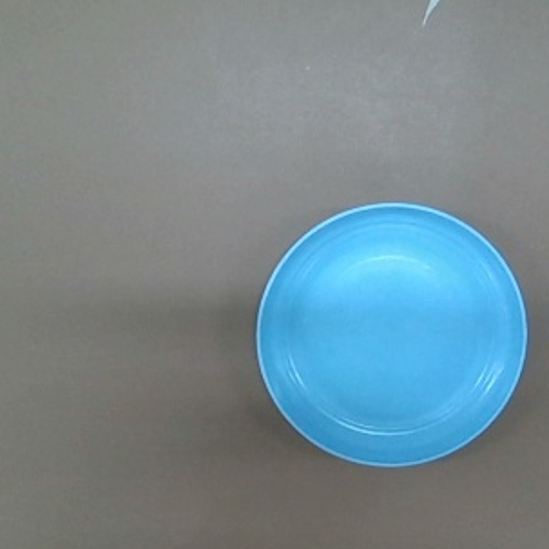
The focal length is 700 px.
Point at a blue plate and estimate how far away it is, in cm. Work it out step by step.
Pixel: (390, 325)
Edge pixels: (297, 429), (485, 241)
Span in the image = sqrt((485 - 297)^2 + (429 - 241)^2) = 266 px
Actual span ≈ 19.6 cm
Distance = focal length * actual span / span in the image = 700 * 19.6 / 266 = 51.6 cm
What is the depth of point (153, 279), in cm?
53.2
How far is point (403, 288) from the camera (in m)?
0.525
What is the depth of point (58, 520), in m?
0.568
